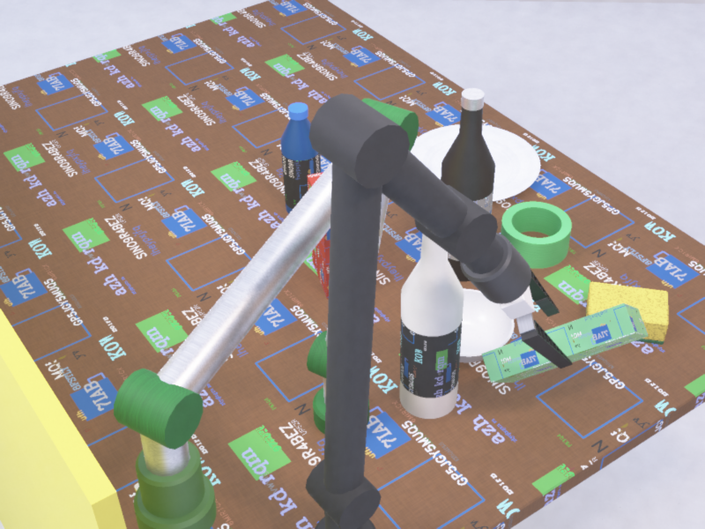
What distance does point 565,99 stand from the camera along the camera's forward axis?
3.468 meters

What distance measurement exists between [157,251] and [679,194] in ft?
6.399

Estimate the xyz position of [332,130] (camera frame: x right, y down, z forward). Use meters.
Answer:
(-0.016, -0.107, 0.806)

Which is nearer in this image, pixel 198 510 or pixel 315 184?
pixel 198 510

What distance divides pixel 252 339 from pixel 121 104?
0.705 meters

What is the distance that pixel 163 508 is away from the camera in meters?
0.973

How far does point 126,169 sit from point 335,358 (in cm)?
93.0

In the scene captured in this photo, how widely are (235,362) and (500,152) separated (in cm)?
64.9

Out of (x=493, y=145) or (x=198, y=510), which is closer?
(x=198, y=510)

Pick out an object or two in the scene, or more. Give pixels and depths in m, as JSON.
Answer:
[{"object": "box", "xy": [569, 342], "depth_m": 1.193}]

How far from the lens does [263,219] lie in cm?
164.8

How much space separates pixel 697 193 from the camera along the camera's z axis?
3046 mm

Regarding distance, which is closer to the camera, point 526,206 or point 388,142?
point 388,142

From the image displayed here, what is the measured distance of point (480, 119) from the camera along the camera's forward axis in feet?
4.495

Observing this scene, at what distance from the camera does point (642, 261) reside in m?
1.549

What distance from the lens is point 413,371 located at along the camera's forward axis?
127.2 cm

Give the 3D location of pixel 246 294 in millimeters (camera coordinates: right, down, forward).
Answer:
(-103, 29, 984)

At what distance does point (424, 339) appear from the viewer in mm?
1228
